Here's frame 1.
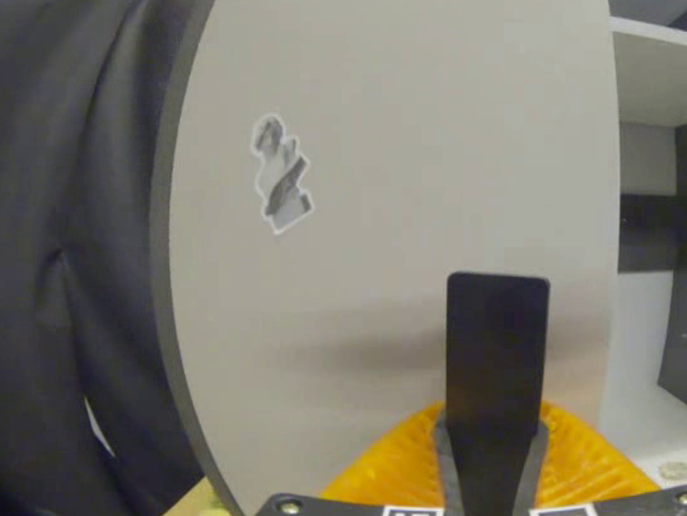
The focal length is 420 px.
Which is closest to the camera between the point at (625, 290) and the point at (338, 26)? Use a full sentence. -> Of the point at (625, 290) and the point at (338, 26), the one in front from the camera's view is the point at (338, 26).
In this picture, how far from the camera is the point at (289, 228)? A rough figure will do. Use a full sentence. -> From where the picture was taken, the point at (289, 228) is about 24 centimetres away.
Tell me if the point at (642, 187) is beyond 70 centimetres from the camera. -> no
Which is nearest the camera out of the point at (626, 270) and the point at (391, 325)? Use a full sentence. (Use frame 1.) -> Of the point at (626, 270) and the point at (391, 325), the camera is closer to the point at (391, 325).
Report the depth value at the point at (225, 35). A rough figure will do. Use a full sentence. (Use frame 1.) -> Measured from the camera, the point at (225, 35) is 24 centimetres away.
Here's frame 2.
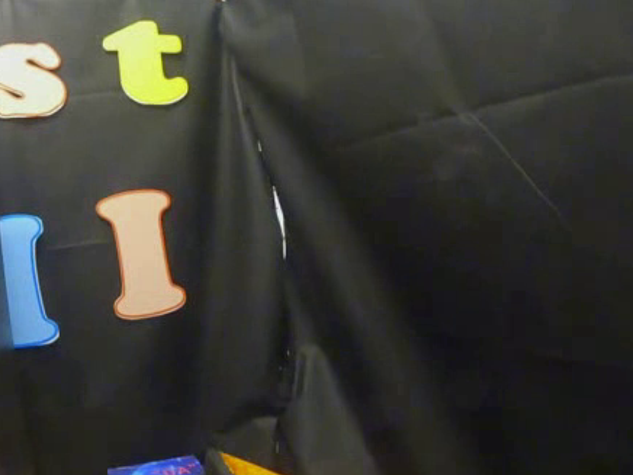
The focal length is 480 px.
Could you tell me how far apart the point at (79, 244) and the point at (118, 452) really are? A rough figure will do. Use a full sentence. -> Going straight from the point at (79, 244) to the point at (118, 452) covers 55 centimetres.
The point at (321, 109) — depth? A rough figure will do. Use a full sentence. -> The distance from the camera to the point at (321, 109) is 88 centimetres.
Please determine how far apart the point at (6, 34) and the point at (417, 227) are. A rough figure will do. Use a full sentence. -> Measured point to point, the point at (6, 34) and the point at (417, 227) are 100 centimetres apart.
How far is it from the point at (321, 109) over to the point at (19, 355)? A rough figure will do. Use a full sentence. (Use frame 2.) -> In the real scene, the point at (321, 109) and the point at (19, 355) are separated by 83 centimetres, point to point.
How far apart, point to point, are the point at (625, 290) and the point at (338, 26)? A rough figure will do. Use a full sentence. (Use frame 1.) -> Measured point to point, the point at (625, 290) and the point at (338, 26) are 52 centimetres apart.
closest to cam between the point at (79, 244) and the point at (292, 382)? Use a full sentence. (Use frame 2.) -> Looking at the point at (79, 244) and the point at (292, 382), the camera sits closer to the point at (79, 244).
